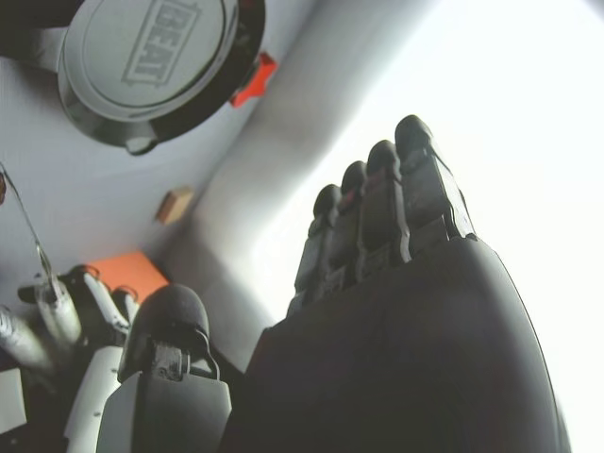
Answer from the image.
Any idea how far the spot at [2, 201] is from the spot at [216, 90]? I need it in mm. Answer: 189 millimeters or so.
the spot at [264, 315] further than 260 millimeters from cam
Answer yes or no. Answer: Yes.
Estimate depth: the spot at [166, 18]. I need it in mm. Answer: That's 205 millimeters.
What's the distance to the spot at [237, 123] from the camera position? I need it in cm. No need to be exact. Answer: Roughly 40 centimeters.
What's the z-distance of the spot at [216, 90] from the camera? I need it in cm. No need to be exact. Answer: Looks like 29 centimeters.
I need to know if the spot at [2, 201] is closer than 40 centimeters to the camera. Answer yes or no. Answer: Yes.
